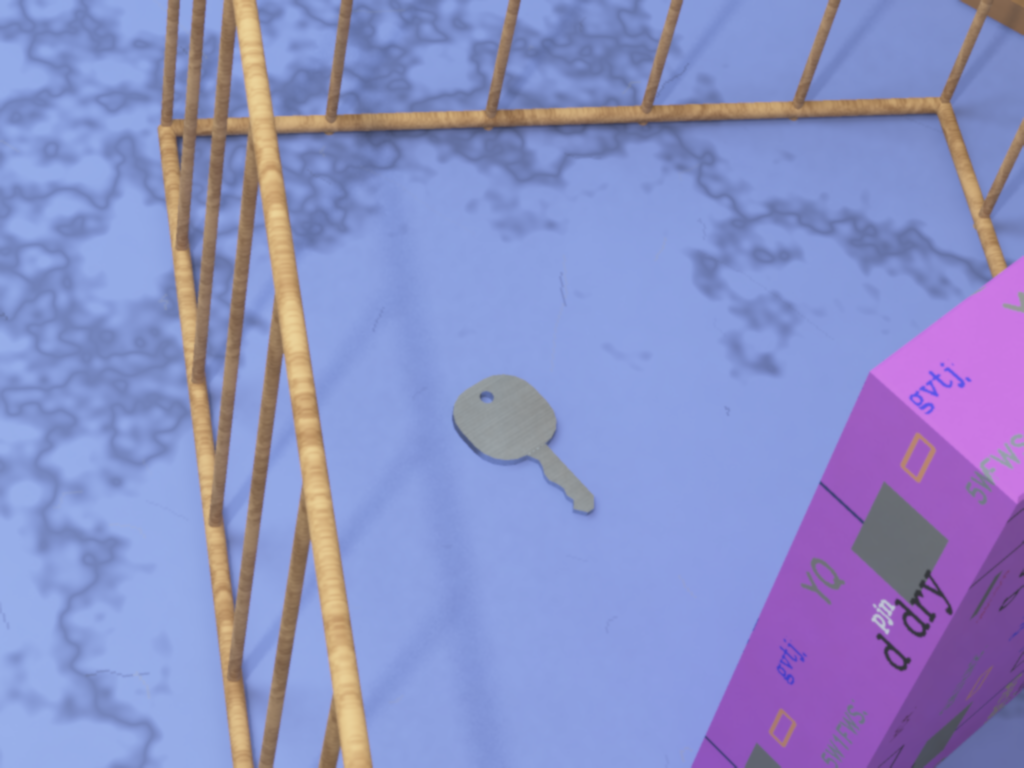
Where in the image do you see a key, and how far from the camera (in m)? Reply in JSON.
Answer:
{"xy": [516, 432], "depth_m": 0.705}

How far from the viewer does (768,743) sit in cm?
61.4

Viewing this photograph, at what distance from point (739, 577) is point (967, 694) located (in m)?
0.090

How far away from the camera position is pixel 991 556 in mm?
515

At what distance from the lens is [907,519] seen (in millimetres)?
526

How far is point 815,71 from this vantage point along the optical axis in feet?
2.643

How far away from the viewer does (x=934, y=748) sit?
2.107ft

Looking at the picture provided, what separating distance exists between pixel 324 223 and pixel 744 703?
20.9 centimetres

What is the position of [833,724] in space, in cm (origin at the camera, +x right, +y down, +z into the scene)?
(7.3, 7.8, 58.7)

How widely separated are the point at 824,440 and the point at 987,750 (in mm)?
101

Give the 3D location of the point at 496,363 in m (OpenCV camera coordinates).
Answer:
(-0.004, -0.006, 0.722)

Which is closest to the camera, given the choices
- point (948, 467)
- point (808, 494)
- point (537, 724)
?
point (948, 467)

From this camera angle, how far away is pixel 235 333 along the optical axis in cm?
60.1

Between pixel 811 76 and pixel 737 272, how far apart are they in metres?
0.068

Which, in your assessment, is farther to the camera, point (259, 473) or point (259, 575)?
point (259, 575)

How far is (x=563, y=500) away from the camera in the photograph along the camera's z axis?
698 mm

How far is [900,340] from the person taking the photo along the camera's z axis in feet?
2.455

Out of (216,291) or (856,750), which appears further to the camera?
(216,291)
